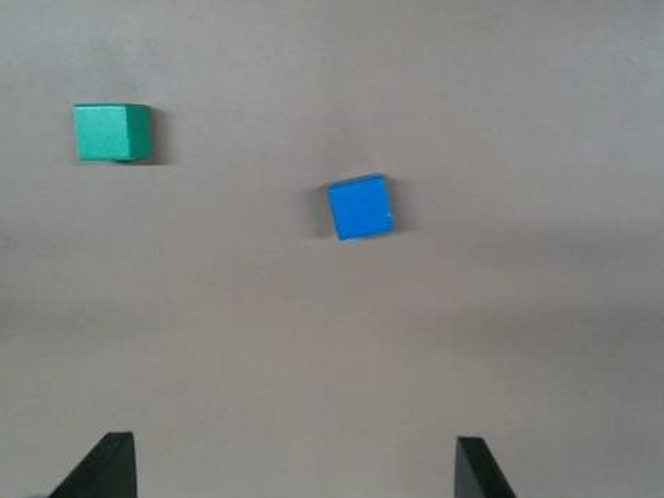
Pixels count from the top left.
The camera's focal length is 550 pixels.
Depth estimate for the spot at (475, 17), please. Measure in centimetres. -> 49.0 centimetres.
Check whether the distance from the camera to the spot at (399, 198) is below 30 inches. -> Yes.
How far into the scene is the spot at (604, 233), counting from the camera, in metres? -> 0.525 metres.
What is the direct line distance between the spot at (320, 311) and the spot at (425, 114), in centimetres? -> 21.9 centimetres.
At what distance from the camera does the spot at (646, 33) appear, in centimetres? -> 48.5 centimetres.
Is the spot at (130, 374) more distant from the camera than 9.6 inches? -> Yes.
